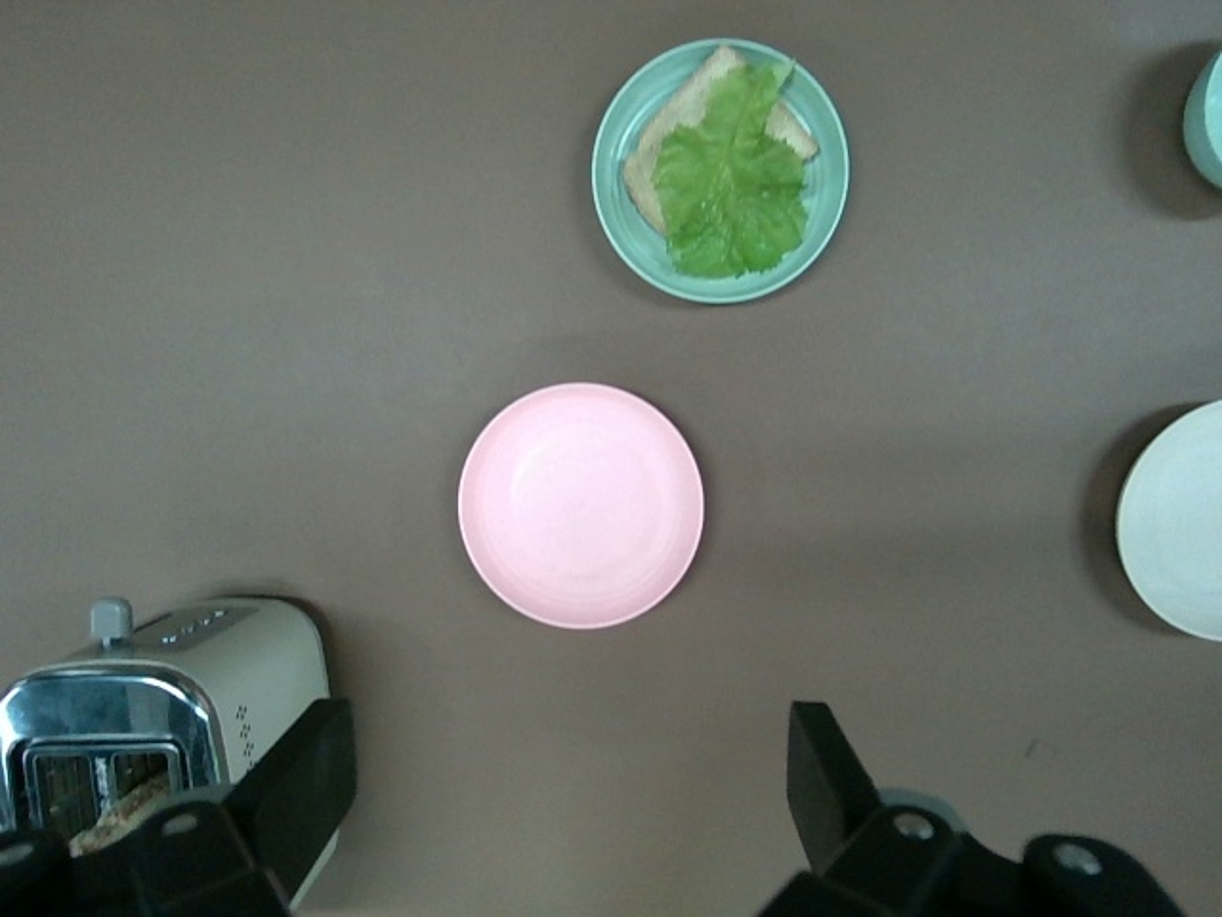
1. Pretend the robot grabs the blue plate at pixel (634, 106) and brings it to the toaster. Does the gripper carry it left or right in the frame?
left
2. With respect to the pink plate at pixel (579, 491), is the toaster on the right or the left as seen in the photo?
left
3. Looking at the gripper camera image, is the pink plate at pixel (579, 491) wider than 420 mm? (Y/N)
N
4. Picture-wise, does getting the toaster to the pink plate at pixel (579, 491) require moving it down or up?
up
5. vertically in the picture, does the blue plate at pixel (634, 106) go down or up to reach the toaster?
down
